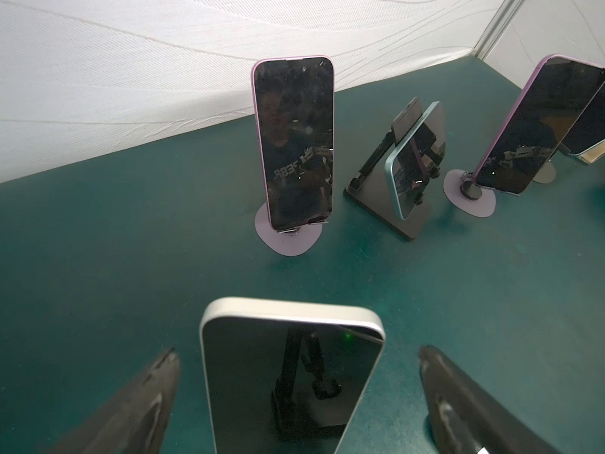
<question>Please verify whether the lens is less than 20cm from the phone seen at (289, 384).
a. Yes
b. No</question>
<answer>a</answer>
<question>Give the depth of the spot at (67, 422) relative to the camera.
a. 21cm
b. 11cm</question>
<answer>a</answer>
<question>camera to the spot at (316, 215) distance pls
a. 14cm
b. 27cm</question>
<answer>b</answer>
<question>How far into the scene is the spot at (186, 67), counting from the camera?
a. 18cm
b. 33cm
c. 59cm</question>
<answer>b</answer>
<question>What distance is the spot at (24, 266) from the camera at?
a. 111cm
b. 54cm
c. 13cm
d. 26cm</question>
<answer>d</answer>
